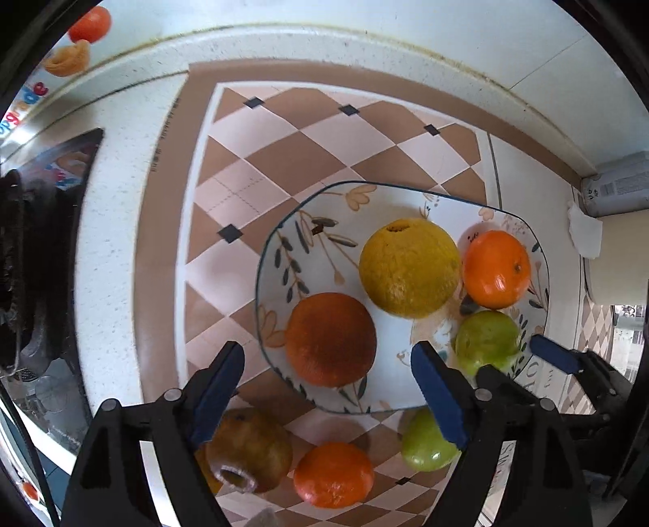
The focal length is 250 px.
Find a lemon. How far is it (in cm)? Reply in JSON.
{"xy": [409, 266], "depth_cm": 11.7}
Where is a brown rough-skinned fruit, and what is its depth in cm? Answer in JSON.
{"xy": [248, 453], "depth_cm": 11.8}
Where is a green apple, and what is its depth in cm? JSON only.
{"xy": [426, 450], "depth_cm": 14.3}
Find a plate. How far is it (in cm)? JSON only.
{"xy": [312, 253], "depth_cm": 16.4}
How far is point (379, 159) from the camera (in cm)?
18.4
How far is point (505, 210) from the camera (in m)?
0.205
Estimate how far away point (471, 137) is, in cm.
20.0
